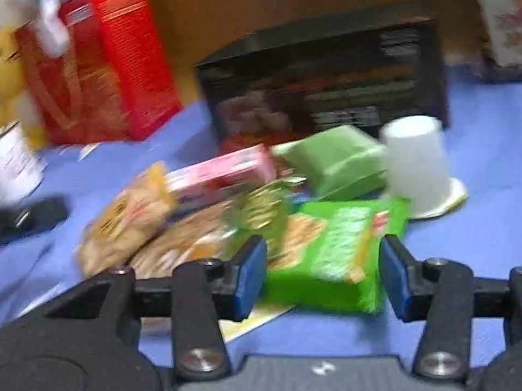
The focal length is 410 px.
Look at the bright green cracker packet at pixel (x=337, y=254): is the nut packet at pixel (x=130, y=224) to its left or its right in the photo?
Answer: left
What vertical direction in the picture is the upturned white cup from the bright green cracker packet at pixel (x=337, y=254), up or down?
Answer: up
The nut packet at pixel (x=130, y=224) stays where it is. Does the upturned white cup need to move up or down in the image to get there?
Answer: down
To reach the nut packet at pixel (x=130, y=224), which way would the upturned white cup need to slide across the image, right or left?
Answer: left
